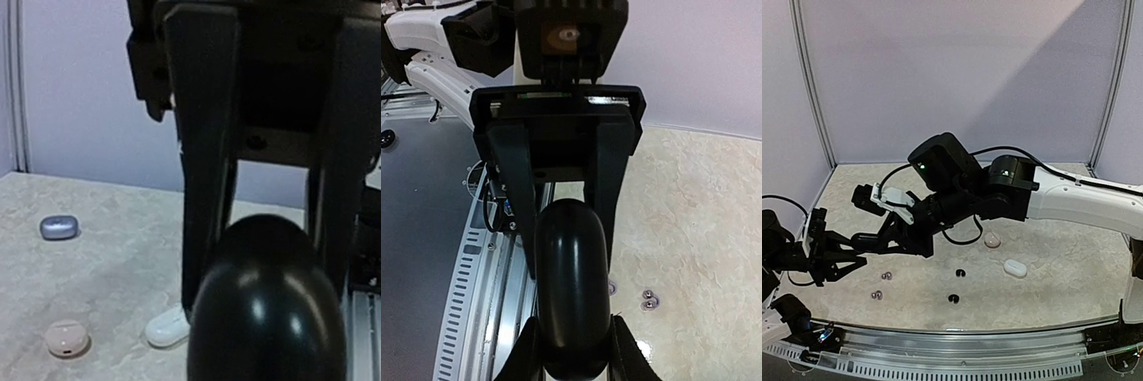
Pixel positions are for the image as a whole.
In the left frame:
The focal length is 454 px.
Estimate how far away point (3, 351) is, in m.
0.45
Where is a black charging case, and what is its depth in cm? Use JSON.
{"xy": [264, 352], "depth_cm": 5.9}
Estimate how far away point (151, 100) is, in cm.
15.6
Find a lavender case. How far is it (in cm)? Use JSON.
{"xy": [59, 227], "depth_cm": 66.9}
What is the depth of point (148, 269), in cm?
62.3
